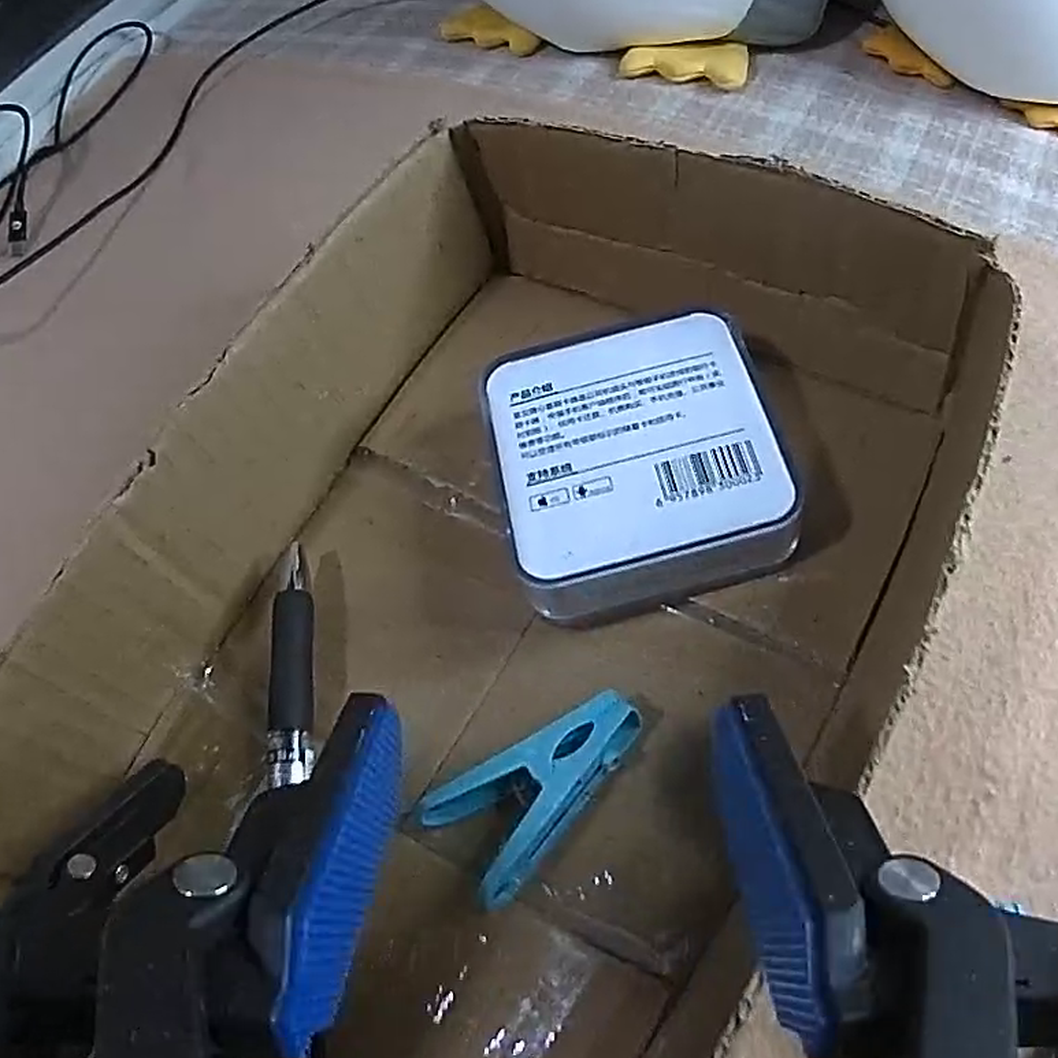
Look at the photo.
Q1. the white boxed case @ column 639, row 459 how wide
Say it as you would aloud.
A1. seven centimetres

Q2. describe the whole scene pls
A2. An open cardboard box sits on a pinkish-tan surface, with a dark-gripped pen, a light blue clip and a rounded square case with a white printed top inside it. Two black jaws with blue ridged pads reach in from the bottom of the view. Behind the box there's a black cable on the left and what look like white plush toys with yellow-orange feet at the top.

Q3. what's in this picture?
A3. A gripper with blue-padded jaws is over a shallow cardboard box holding a pen, a light blue clothes clip and a white-topped case with Chinese text and a barcode.

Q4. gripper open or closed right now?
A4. The gripper is open.

